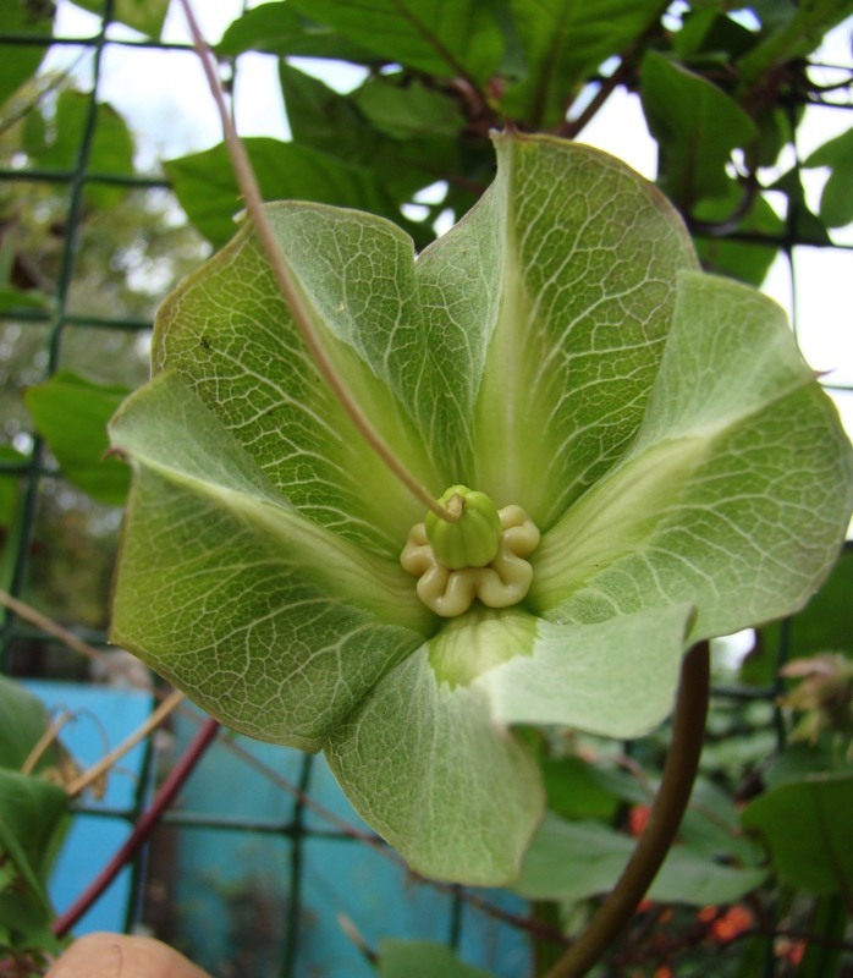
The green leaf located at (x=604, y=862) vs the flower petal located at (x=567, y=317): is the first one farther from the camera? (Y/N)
Y.
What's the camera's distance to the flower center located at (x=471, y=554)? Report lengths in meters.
Its depth is about 0.126 meters.
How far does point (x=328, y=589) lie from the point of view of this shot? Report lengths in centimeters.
Estimated at 12.3 centimeters.
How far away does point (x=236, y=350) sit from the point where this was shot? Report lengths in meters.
The depth is 0.123 meters.
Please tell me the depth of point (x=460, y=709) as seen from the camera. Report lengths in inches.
The camera is 4.5 inches from point (x=460, y=709).
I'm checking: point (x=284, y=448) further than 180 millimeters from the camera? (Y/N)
N.
